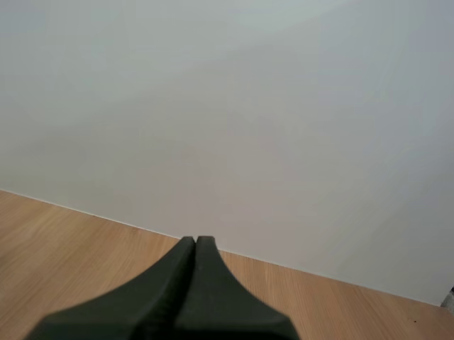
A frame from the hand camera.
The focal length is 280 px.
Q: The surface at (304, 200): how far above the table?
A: 12.1 cm
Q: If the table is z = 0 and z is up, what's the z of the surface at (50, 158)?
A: 7.5 cm
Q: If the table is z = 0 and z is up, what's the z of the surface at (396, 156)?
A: 22.4 cm
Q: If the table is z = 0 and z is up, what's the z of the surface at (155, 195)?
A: 6.3 cm
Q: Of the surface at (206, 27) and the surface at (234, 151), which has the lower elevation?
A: the surface at (234, 151)
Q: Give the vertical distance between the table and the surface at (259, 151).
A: 17.5 cm
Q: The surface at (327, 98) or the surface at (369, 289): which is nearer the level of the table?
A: the surface at (369, 289)
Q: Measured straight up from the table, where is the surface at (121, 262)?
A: 0.0 cm
